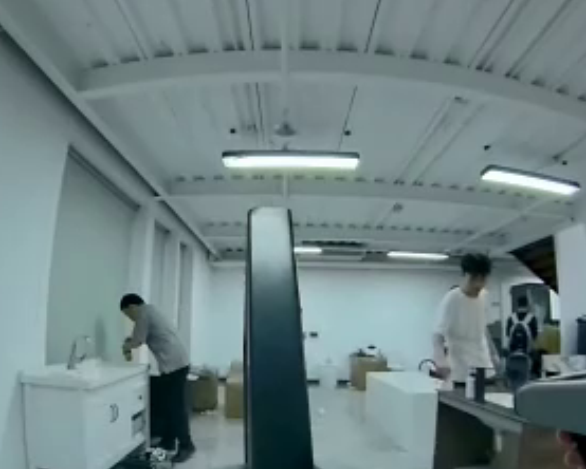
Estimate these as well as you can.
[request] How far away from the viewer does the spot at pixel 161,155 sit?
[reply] 132 in
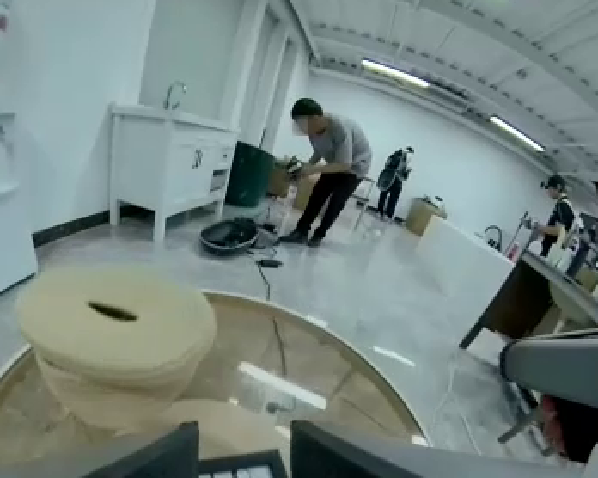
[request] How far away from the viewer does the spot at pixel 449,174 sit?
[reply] 213 in
